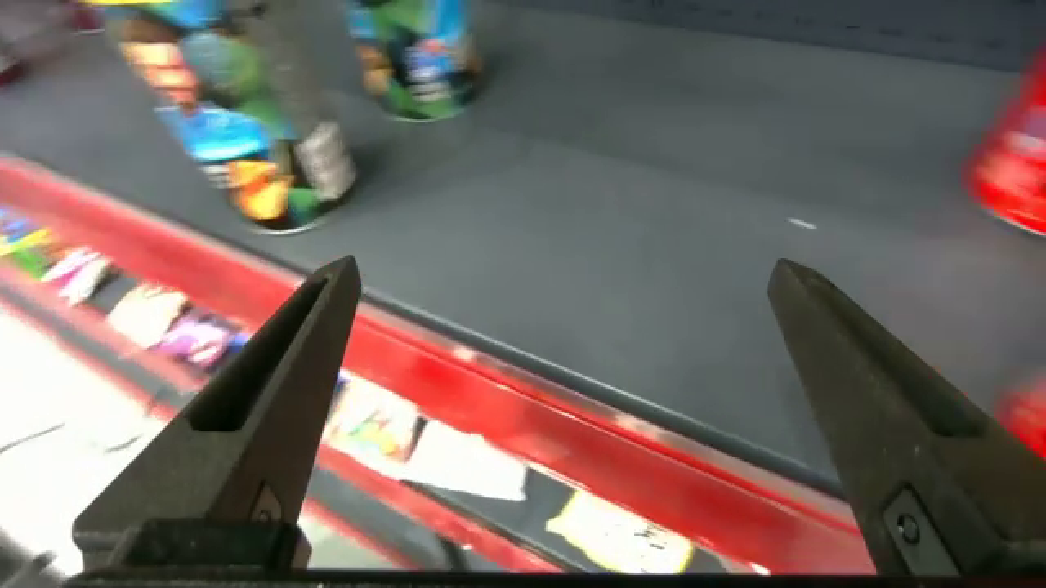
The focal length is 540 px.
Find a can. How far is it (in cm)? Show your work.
Position in the image: (415, 49)
Opposite edges: (360, 60), (478, 60)
Size in pixels = 478 − 360 = 118 px
True size ≈ 6.8 cm
Depth = focal length × true size ÷ size in pixels = 540 × 6.8 ÷ 118 = 31.1 cm
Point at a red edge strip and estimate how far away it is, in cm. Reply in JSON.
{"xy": [749, 520], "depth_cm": 19.0}
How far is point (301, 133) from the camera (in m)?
0.236
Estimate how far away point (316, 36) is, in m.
0.431
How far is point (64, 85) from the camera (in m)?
0.423
